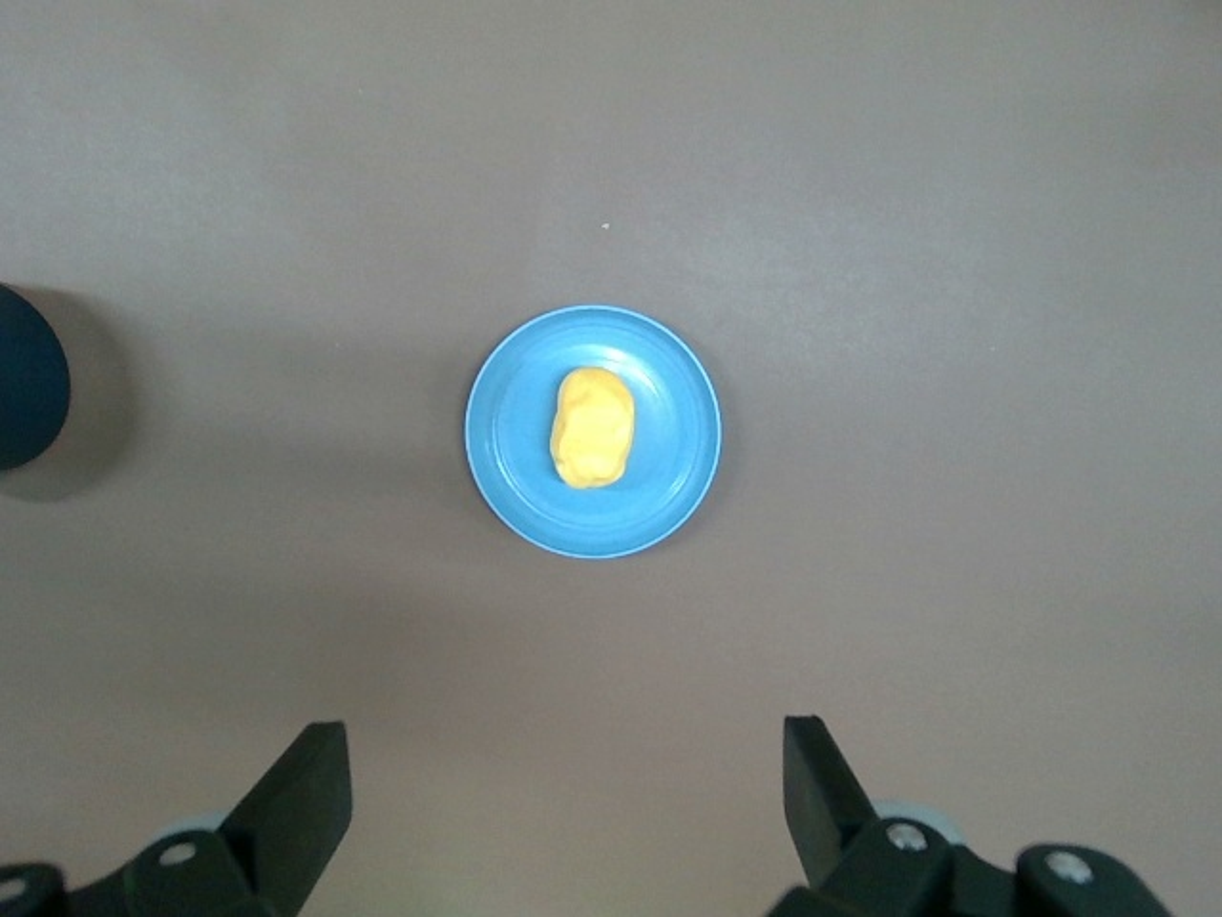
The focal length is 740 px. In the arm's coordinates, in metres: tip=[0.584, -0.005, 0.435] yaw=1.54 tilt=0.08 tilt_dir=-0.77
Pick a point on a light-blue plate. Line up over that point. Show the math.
Light-blue plate: pixel (625, 516)
Where the gripper would land: (623, 451)
Offset right in the picture: about 0.000 m
Offset up in the picture: about -0.059 m
Picture right, in the arm's axes = (cos(yaw), sin(yaw)) = (cos(1.54), sin(1.54)) = (0.031, 1.000)
Picture up, in the arm's axes = (-sin(yaw), cos(yaw)) = (-1.000, 0.031)
Move = offset right * picture right + offset up * picture up = 0.000 * (0.031, 1.000) + (-0.059) * (-1.000, 0.031) = (0.059, -0.002) m
Goal = tip + move = (0.584, -0.005) + (0.059, -0.002) = (0.643, -0.007) m
Distance to move = sqrt(0.059^2 + (-0.002)^2) = 0.059 m
Lined up to begin with (within 0.02 m)? 0.059 >= 0.02, so no
